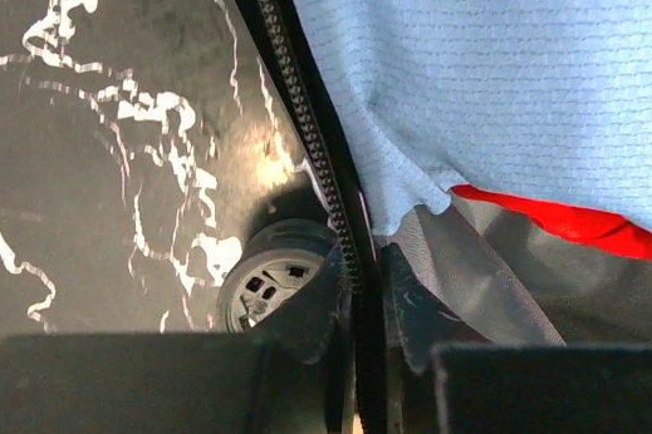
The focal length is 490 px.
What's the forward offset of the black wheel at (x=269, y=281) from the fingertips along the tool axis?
Roughly 1.9 centimetres

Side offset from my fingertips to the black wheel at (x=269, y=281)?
4.2 centimetres left

